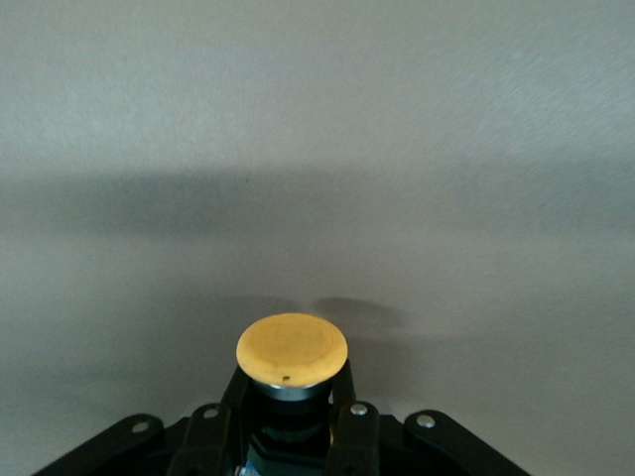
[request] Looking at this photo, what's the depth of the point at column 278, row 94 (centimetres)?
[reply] 17 cm
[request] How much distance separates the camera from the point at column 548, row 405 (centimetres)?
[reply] 17 cm
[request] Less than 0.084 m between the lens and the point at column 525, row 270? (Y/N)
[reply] N
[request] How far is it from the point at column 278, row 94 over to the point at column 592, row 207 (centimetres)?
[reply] 14 cm
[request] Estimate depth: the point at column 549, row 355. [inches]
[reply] 7 in
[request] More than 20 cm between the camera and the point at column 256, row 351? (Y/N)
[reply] N
